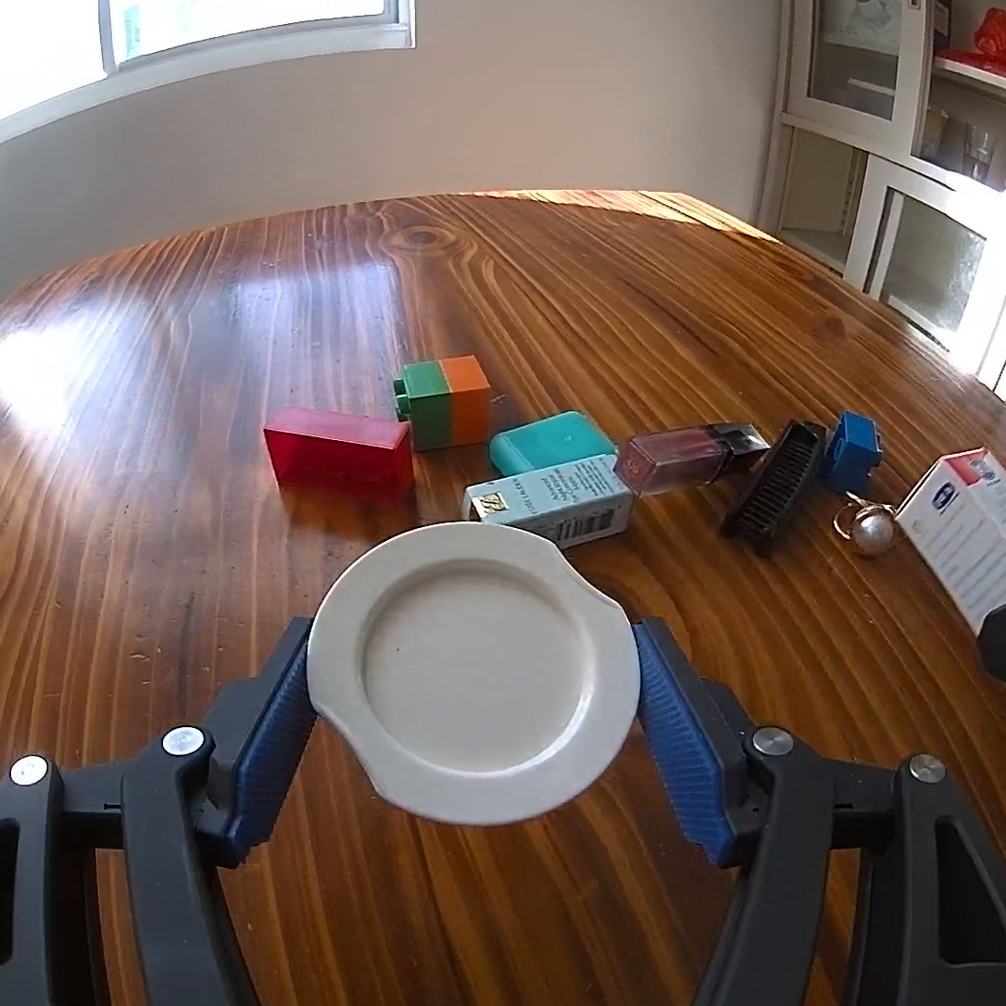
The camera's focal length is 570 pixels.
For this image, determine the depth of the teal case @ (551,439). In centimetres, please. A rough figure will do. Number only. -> 25
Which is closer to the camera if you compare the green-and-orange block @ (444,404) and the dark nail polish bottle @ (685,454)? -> dark nail polish bottle
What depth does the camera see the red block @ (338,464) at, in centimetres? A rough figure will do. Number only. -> 24
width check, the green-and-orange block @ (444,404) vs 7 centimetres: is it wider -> no
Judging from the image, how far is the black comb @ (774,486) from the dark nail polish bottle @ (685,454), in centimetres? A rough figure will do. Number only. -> 6
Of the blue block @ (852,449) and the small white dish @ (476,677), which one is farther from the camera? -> blue block
